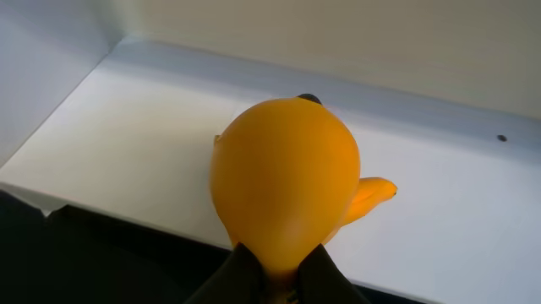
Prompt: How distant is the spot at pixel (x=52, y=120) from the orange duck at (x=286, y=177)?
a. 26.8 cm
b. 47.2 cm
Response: a. 26.8 cm

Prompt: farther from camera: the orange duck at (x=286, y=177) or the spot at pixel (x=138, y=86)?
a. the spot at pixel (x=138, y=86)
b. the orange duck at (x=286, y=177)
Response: a. the spot at pixel (x=138, y=86)

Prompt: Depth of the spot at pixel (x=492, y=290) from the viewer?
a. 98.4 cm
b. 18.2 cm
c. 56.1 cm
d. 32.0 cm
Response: b. 18.2 cm

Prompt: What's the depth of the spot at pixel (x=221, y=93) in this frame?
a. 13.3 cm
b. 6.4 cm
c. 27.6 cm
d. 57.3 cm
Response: c. 27.6 cm

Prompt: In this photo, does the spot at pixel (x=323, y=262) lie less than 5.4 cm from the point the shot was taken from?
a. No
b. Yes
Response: a. No

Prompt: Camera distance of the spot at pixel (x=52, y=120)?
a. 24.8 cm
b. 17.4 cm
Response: a. 24.8 cm

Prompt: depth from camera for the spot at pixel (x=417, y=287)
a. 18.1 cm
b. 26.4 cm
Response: a. 18.1 cm

